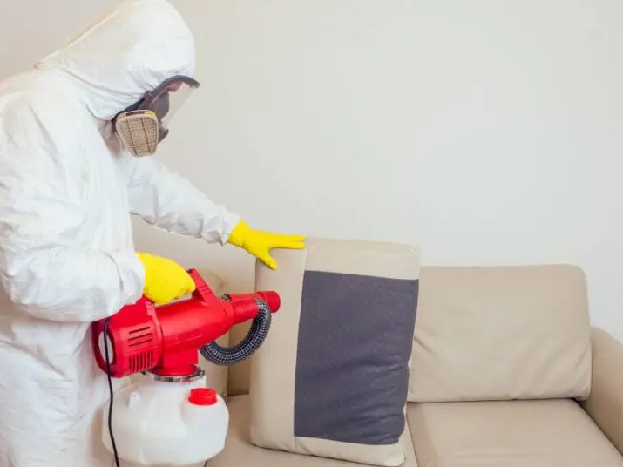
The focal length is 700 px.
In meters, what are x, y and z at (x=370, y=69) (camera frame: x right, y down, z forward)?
(0.18, -0.50, 2.16)

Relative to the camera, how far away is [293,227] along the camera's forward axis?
2.25 metres

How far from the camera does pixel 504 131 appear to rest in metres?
2.21

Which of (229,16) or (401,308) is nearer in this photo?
(401,308)

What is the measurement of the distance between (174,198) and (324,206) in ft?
2.37

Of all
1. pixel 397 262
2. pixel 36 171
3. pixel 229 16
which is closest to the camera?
pixel 36 171

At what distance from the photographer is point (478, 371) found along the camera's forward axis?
207 centimetres

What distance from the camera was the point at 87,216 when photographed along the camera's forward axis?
1.23 metres

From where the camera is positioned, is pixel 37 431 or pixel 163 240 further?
pixel 163 240

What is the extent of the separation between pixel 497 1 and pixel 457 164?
50cm

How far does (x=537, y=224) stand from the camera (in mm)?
2278

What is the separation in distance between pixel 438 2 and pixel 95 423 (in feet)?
5.05

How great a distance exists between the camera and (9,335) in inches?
48.2

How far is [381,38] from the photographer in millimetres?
2146

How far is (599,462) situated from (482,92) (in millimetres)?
1108

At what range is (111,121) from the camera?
1.32 meters

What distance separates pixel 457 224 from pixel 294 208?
1.73ft

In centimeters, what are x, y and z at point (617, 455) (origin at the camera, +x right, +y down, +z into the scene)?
(80, 58, 186)

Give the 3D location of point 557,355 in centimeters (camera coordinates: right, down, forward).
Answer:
(73, 36, 210)

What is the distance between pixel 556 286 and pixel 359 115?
79 centimetres

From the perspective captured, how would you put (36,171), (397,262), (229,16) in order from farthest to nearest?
(229,16) → (397,262) → (36,171)

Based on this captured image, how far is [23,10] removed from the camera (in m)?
2.10

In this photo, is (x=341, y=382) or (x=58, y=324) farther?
(x=341, y=382)
